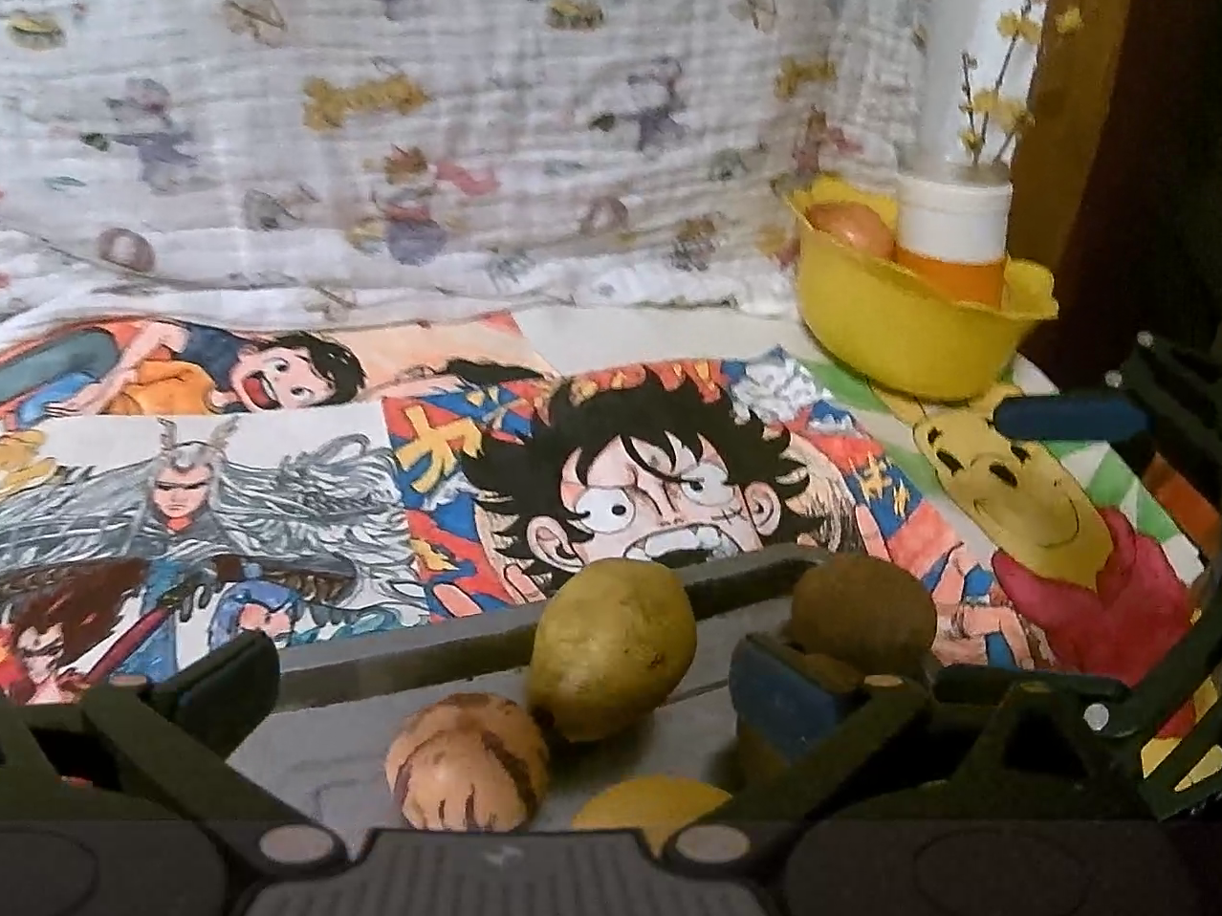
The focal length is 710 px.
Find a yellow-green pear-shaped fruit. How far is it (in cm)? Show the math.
Location: (618, 629)
Edges: (558, 590), (655, 707)
Apparent span = √((655 - 558)² + (707 - 590)²) = 152 px
Physical span ≈ 5.3 cm
Distance from the camera = focal length × physical span / apparent span = 710 × 5.3 / 152 = 24.8 cm
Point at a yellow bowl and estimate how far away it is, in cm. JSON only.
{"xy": [926, 344], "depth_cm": 39.2}
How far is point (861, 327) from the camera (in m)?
0.42
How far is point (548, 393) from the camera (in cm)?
40.7
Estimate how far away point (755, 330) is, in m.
0.50
